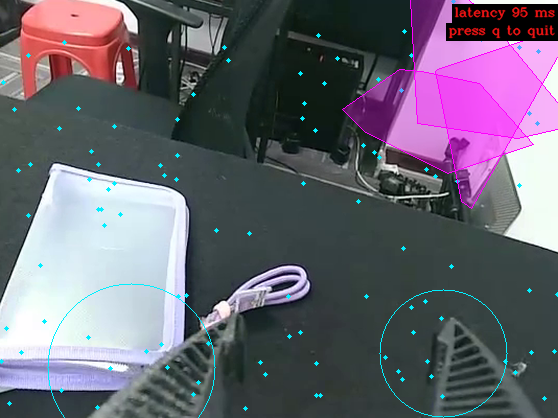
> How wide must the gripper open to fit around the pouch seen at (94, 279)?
13.7 cm
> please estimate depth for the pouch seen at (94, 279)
37.8 cm
